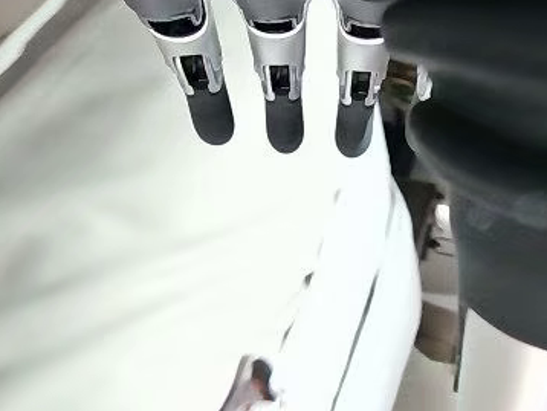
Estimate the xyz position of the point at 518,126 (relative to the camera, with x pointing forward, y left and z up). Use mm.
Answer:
(54, -28, 9)

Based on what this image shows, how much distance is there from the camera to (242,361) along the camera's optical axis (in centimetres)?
62.3

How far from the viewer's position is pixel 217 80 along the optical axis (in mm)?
167

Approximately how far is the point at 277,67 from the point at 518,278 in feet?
0.407

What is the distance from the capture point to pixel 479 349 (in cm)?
6.9

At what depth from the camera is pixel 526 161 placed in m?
0.054

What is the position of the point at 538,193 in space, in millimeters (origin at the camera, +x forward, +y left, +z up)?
(52, -30, 1)

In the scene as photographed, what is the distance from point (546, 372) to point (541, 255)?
0.018m

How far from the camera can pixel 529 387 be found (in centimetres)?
6.3

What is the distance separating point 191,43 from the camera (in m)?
0.146

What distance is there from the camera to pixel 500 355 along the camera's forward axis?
6.5 centimetres

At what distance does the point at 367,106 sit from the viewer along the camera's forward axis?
0.168 meters

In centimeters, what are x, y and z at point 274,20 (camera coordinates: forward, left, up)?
(14.9, -0.1, 5.4)

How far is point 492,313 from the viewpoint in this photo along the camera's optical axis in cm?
6.4
